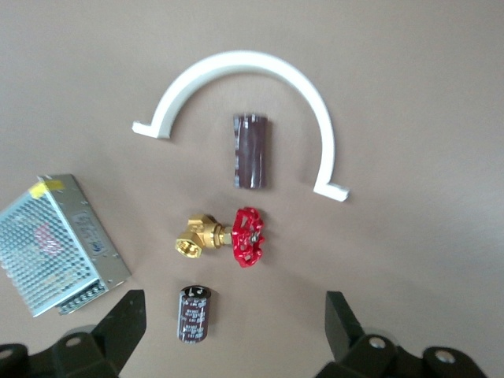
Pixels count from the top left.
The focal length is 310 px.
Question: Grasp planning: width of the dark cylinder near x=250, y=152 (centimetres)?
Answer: Approximately 2.6 centimetres

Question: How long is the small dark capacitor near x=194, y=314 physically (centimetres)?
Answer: Approximately 5.3 centimetres

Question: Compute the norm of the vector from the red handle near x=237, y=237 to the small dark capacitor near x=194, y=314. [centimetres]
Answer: Approximately 10.1 centimetres

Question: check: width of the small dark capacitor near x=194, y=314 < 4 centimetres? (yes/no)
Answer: Yes

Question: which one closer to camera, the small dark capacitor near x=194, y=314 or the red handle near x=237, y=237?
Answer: The red handle

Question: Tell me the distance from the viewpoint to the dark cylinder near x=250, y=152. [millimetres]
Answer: Approximately 255 millimetres

